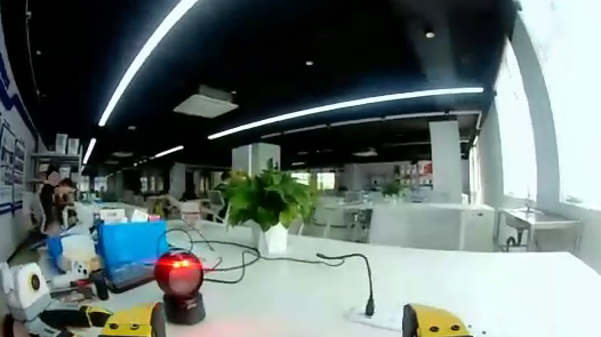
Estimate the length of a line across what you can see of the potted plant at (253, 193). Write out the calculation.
Actual size ~ 26.5 cm
Endpoints: (232, 178), (290, 222)
Size in pixels = sqrt((290 - 232)**2 + (222 - 178)**2) = 73 px
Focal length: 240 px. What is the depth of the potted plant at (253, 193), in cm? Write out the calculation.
Depth = focal length * actual size / size in pixels = 240 * 26.5 / 73 = 87.1 cm
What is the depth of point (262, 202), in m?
0.833
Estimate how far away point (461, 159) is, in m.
4.255
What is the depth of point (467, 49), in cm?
203.6
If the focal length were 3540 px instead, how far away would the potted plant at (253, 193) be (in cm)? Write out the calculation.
Depth = focal length * actual size / size in pixels = 3540 * 26.5 / 73 = 1285.1 cm
